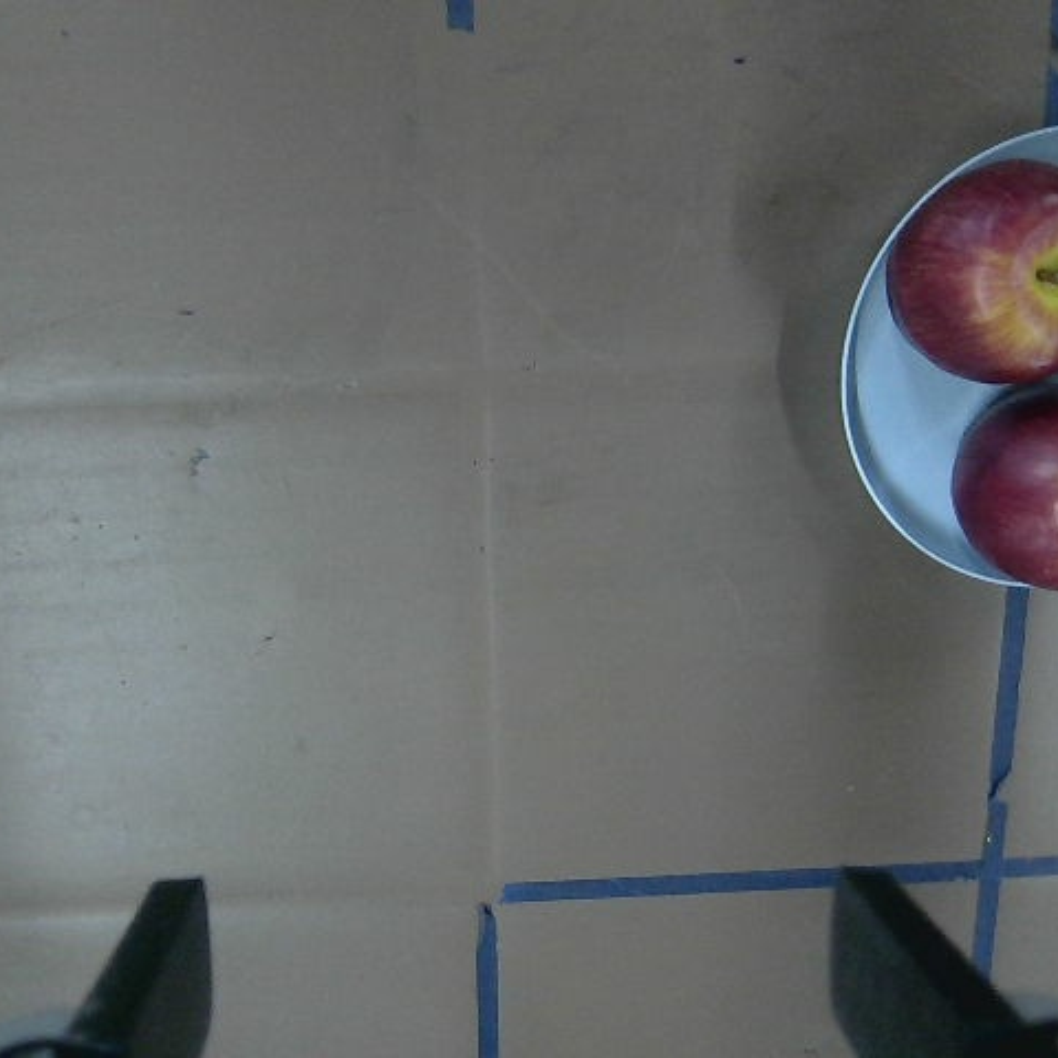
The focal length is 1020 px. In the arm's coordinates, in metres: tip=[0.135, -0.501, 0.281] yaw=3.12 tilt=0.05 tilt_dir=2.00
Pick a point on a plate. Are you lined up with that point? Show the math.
Plate: pixel (907, 408)
Spot straight below the gripper: (456, 568)
Gap right in the image ≈ 0.185 m
Gap up in the image ≈ 0.064 m
Image right, in the arm's axes = (cos(yaw), sin(yaw)) = (cos(3.12), sin(3.12)) = (-1.000, 0.022)
Image up, in the arm's axes = (-sin(yaw), cos(yaw)) = (-0.022, -1.000)
Move = gap right × image right + gap up × image up = 0.185 × (-1.000, 0.022) + 0.064 × (-0.022, -1.000) = (-0.186, -0.060) m
Goal = tip + move = (0.135, -0.501) + (-0.186, -0.060) = (-0.051, -0.561) m
Length of the move = √((-0.186)² + (-0.060)²) = 0.195 m
Lined up (within 0.02 m)? 0.195 ≥ 0.02, so no
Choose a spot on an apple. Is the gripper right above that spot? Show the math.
Apple: pixel (1010, 274)
Spot straight below the gripper: (456, 568)
Gap right in the image ≈ 0.187 m
Gap up in the image ≈ 0.111 m
Image right, in the arm's axes = (cos(yaw), sin(yaw)) = (cos(3.12), sin(3.12)) = (-1.000, 0.022)
Image up, in the arm's axes = (-sin(yaw), cos(yaw)) = (-0.022, -1.000)
Move = gap right × image right + gap up × image up = 0.187 × (-1.000, 0.022) + 0.111 × (-0.022, -1.000) = (-0.189, -0.107) m
Goal = tip + move = (0.135, -0.501) + (-0.189, -0.107) = (-0.054, -0.608) m
Length of the move = √((-0.189)² + (-0.107)²) = 0.217 m
Lined up (within 0.02 m)? 0.217 ≥ 0.02, so no
